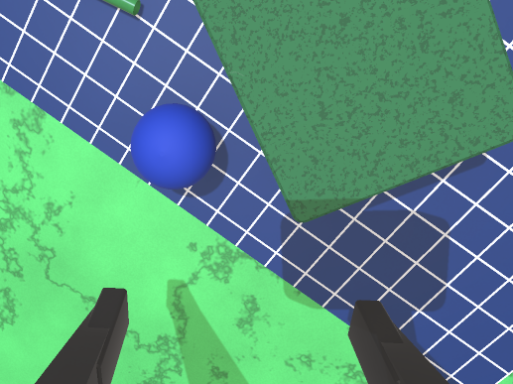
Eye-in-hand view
the ball left-right relation to gripper: left
the sponge left-right relation to gripper: right
the ball height off gripper centerline, wrist view: 47 millimeters up
pre-approach fingertip alignment for the spot at pixel (414, 205): 64 millimeters to the right, 22 millimeters up
shift to point the gripper at the spot at pixel (159, 49): 29 millimeters to the left, 74 millimeters up
the sponge approach depth from the gripper tips: 12 millimeters
